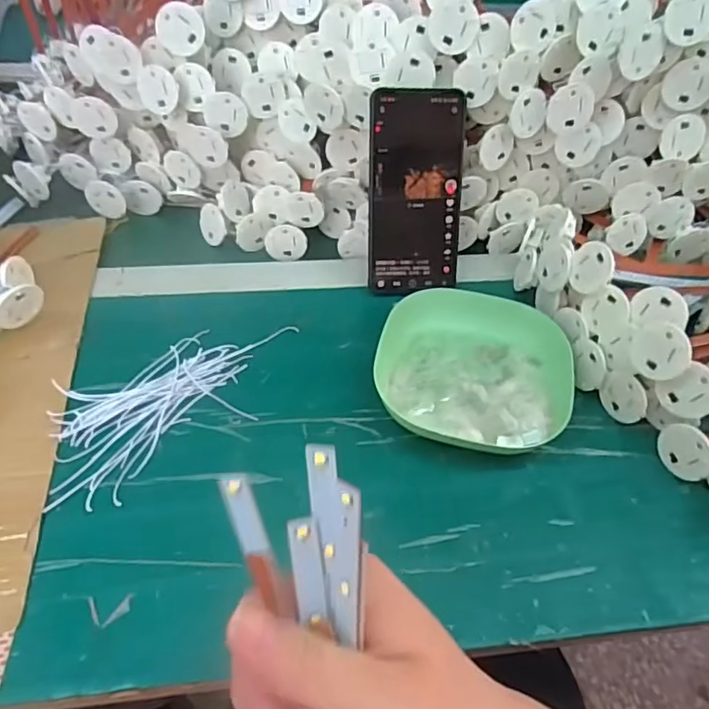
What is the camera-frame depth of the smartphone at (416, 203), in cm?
47.5
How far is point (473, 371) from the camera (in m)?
0.418
